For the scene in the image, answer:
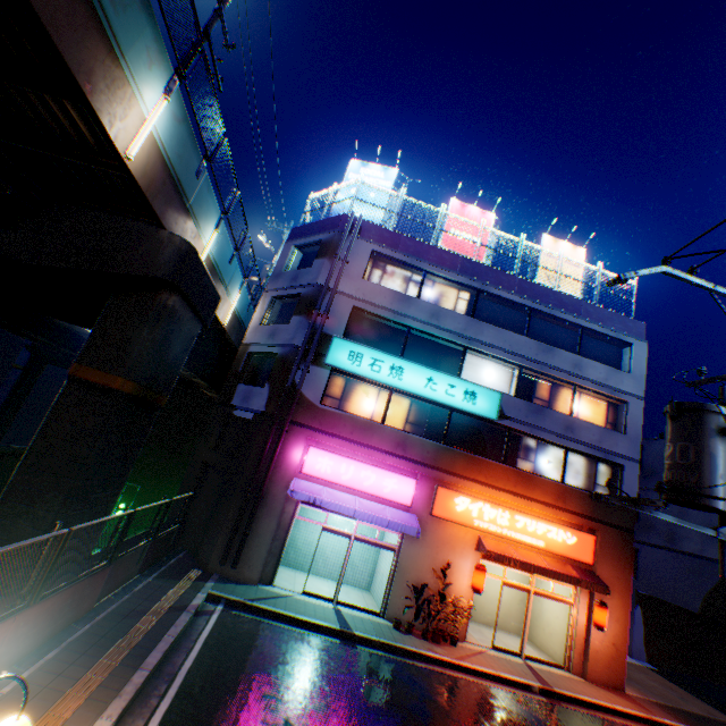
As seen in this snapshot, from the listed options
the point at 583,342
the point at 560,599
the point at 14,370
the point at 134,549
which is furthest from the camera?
the point at 14,370

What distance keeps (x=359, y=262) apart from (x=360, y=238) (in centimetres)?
125

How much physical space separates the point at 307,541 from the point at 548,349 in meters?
14.2

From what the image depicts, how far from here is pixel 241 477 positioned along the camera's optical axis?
44.8ft

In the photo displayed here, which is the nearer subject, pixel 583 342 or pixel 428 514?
pixel 428 514

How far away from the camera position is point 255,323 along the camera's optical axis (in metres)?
17.6

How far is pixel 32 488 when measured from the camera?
28.5 ft

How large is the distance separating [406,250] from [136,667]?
16503 millimetres

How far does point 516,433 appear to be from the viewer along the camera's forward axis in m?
16.4

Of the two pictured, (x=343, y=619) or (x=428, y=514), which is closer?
(x=343, y=619)

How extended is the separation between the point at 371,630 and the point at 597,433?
1247cm

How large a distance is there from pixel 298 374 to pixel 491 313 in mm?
9860

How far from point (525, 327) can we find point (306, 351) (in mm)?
10392

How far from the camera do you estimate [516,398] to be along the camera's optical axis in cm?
1614

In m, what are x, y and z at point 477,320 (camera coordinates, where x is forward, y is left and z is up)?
(16.84, -5.29, 1.97)

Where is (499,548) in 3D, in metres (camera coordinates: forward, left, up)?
(14.33, -5.40, -7.32)

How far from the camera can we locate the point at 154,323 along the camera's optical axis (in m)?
10.1

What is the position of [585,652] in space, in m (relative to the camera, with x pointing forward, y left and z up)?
(13.97, -8.58, -11.15)

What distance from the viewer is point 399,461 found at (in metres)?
14.6

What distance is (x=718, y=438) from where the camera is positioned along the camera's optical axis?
5.68 metres

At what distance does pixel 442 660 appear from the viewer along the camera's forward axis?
1155 cm

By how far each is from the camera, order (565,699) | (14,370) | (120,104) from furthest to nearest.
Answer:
(14,370) → (565,699) → (120,104)

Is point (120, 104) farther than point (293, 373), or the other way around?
point (293, 373)
